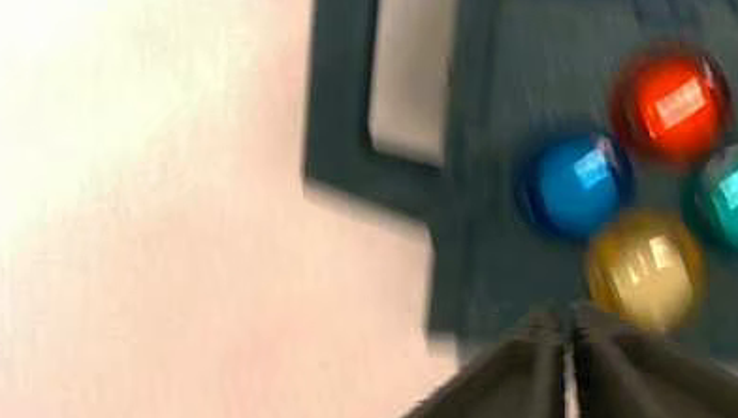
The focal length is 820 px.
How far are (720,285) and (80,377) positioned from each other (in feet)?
0.811

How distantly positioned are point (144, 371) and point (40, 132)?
99mm

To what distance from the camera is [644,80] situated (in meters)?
0.207

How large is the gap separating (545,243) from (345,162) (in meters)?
0.059

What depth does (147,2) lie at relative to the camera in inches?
12.17

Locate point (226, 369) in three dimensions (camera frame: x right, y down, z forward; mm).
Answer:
(-54, 63, 336)

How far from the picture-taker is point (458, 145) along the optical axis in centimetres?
22.0

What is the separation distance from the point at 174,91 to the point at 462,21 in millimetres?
139

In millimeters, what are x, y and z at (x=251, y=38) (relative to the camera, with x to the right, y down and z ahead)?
(-41, -62, 308)

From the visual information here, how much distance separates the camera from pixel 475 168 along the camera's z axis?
0.221 m

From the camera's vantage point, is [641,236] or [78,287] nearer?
[641,236]

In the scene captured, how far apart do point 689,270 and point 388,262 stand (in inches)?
5.22

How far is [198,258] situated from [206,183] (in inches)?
1.17

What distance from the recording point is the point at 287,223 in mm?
321

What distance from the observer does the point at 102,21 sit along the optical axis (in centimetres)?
31.3

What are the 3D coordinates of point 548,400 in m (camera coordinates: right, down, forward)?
(0.022, 0.023, 0.097)

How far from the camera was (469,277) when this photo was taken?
0.748ft

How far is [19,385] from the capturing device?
1.135ft

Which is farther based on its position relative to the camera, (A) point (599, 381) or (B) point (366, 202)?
(B) point (366, 202)

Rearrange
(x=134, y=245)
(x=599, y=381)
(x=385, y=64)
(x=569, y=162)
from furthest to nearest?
(x=134, y=245), (x=385, y=64), (x=569, y=162), (x=599, y=381)

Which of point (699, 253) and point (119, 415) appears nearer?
point (699, 253)

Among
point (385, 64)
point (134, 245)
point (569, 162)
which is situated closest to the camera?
point (569, 162)

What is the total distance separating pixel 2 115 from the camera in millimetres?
324
